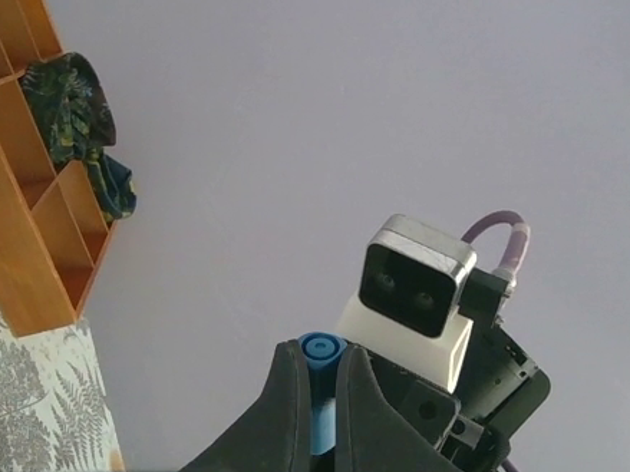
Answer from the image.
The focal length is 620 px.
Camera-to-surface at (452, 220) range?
0.744m.
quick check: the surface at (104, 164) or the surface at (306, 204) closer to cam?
The surface at (104, 164).
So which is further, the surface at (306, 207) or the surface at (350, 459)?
The surface at (306, 207).
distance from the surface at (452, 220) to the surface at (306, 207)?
0.177m.
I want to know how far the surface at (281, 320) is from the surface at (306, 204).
0.141m.
